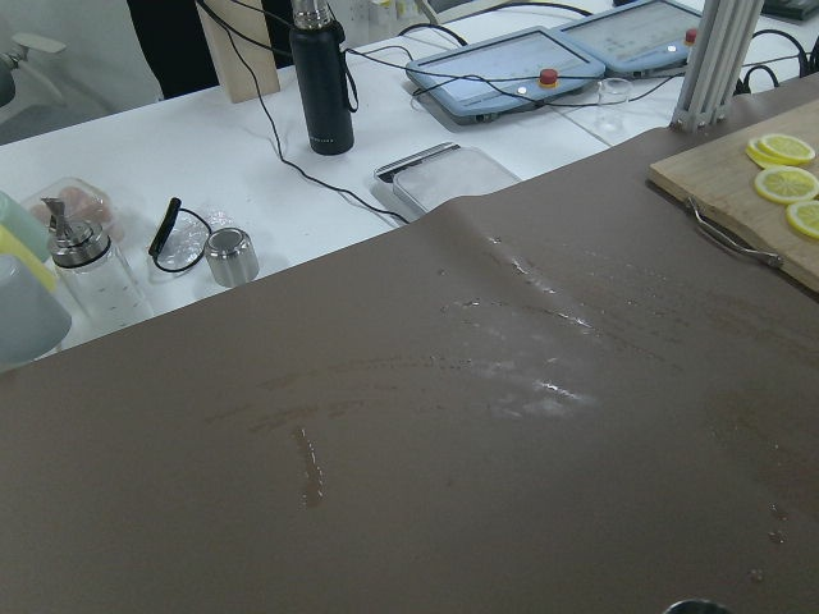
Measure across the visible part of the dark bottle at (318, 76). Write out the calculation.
Real span ≈ 6.8 cm
Opposite edges: (298, 78), (345, 74)
Span in pixels = √((345 − 298)² + (78 − 74)²) = 47 px
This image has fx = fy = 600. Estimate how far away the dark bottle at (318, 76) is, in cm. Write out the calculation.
Distance from the camera = focal length × real span ÷ span in pixels = 600 × 6.8 ÷ 47 = 86.8 cm
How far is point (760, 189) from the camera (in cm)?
60.5
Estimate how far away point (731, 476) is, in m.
0.416
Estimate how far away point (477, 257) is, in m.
0.587
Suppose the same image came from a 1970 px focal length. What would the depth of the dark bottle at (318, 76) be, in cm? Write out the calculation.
Distance from the camera = focal length × real span ÷ span in pixels = 1970 × 6.8 ÷ 47 = 285.0 cm
